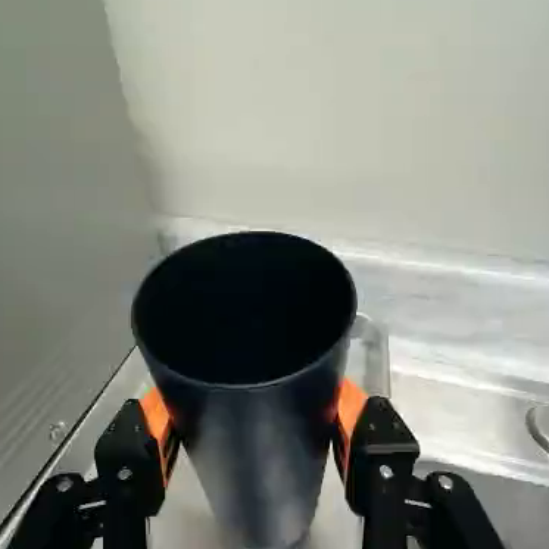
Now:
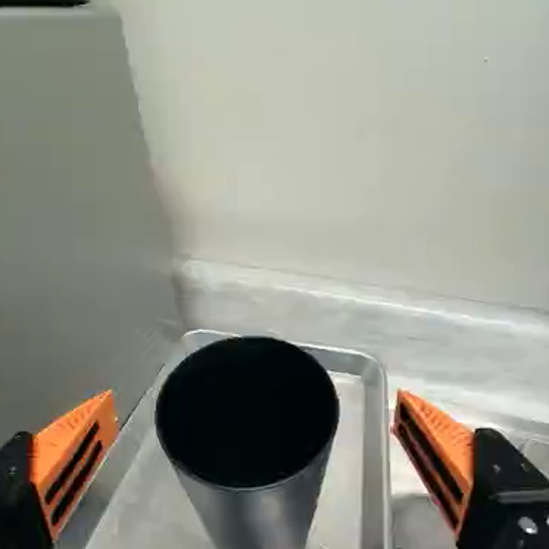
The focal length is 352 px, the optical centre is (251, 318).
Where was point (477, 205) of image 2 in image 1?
[491, 141]
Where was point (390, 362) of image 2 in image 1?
[392, 324]
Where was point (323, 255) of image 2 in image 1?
[319, 207]
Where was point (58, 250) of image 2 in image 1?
[8, 184]
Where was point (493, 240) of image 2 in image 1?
[508, 183]
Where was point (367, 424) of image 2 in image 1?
[368, 387]
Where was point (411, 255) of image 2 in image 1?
[416, 203]
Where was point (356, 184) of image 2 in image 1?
[356, 121]
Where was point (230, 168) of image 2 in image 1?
[214, 108]
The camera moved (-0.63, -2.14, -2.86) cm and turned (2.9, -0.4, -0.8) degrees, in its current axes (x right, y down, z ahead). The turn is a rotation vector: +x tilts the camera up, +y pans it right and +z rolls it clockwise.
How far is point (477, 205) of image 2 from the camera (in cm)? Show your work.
In image 1: (491, 141)
Lens distortion: small
With the camera's turn undone = (491, 141) rotated by (-2.9, 0.4, 0.8) degrees = (491, 165)
Parallax in y = 165 - 205 = -40 px
Pixels from centre = 165 - 318 = -153 px
Depth = (focal length * move down - pixels from centre * move ahead) / parallax = (352 * (-2.14) - (-153) * (-2.86)) / (-40) = (-753.28 - 437.58) / (-40) = -1190.86 / (-40) = 29.8 cm
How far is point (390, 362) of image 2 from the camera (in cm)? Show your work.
In image 1: (392, 324)
Lens distortion: small
With the camera's turn undone = (392, 324) rotated by (-2.9, 0.4, 0.8) degrees = (395, 344)
Parallax in y = 344 - 362 = -18 px
Pixels from centre = 344 - 318 = 26 px
Depth = (focal length * move down - pixels from centre * move ahead) / parallax = (352 * (-2.14) - 26 * (-2.86)) / (-18) = (-753.28 - (-74.36)) / (-18) = -678.92 / (-18) = 37.7 cm
